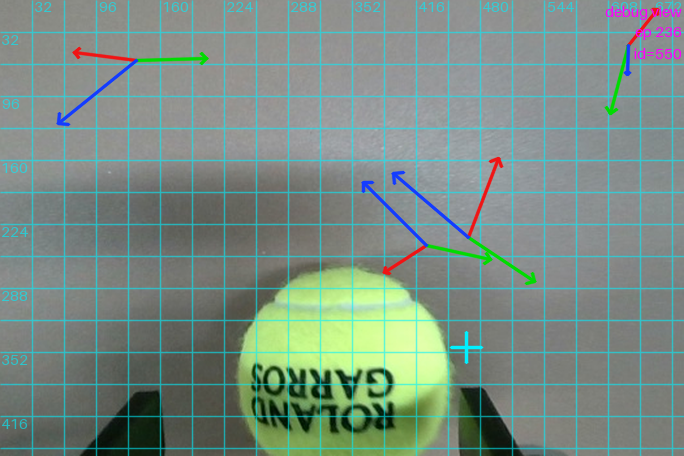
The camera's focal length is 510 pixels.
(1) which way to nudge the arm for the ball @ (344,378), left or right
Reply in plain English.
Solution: Right, as far as I can tell.
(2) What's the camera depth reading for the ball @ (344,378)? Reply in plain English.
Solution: It's roughly 14.2 centimetres from the lens.
